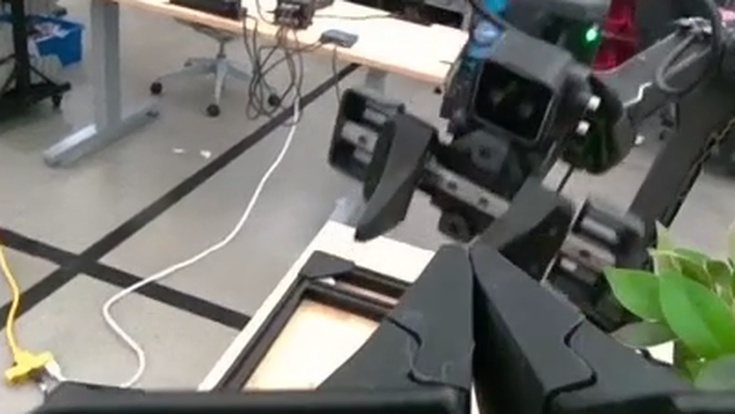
Question: Pick the farther one: the spot at pixel (111, 337) or the spot at pixel (236, 286).
Answer: The spot at pixel (236, 286)

Question: Pick the farther one: the spot at pixel (10, 262) or the spot at pixel (298, 83).
Answer: The spot at pixel (298, 83)

Question: Pick the farther one: the spot at pixel (52, 74) or the spot at pixel (603, 216).
Answer: The spot at pixel (52, 74)

Question: How far from the camera would you say the spot at pixel (65, 23) is?
Answer: 3.29 m

